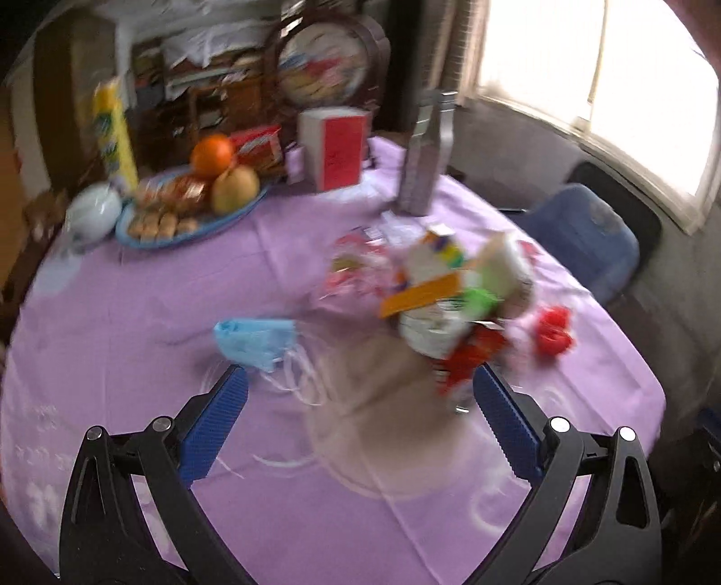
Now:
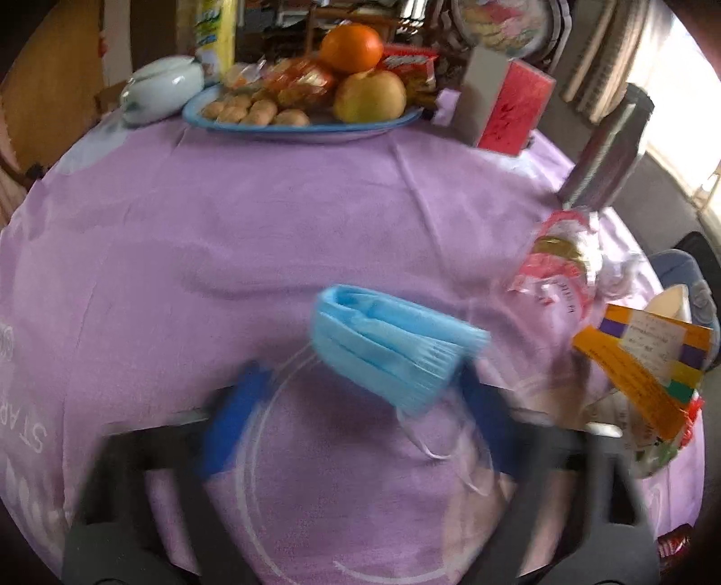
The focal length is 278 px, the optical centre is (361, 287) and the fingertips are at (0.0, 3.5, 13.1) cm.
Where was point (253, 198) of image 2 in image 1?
[178, 288]
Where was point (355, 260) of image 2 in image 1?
[235, 307]
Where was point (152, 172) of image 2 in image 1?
[113, 287]
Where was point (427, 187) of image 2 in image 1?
[277, 244]
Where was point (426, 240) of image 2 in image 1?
[273, 282]
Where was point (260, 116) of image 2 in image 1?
[167, 230]
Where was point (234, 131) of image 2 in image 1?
[155, 248]
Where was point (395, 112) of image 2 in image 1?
[251, 195]
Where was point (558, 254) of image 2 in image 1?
[342, 268]
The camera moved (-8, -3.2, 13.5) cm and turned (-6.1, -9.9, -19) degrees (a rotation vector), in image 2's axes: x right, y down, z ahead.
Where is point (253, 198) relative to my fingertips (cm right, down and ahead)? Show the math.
Same point in image 1: (178, 288)
Lens distortion: too large to triangulate
Estimated depth: about 18.6 cm
Right of the camera: about -8.0 cm
Down from the camera: about -6.6 cm
Offset = (right, down, depth) - fingertips = (-8.0, -6.6, 18.6) - (0.0, 3.5, 13.1) = (-8.0, -10.1, 5.5) cm
If I closed now, would that point be between the fingertips? no
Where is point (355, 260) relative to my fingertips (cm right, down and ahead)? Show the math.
Same point in image 1: (235, 307)
Lens distortion: too large to triangulate
Estimated depth: about 16.6 cm
Right of the camera = (x - centre x) * depth / focal length = (355 - 361) * 16.6 / 278 = -0.4 cm
Down from the camera = (y - centre y) * depth / focal length = (260 - 287) * 16.6 / 278 = -1.6 cm
Offset = (right, down, depth) - fingertips = (-0.4, -1.6, 16.6) - (0.0, 3.5, 13.1) = (-0.4, -5.1, 3.5) cm
If I closed now, would that point be between the fingertips? no
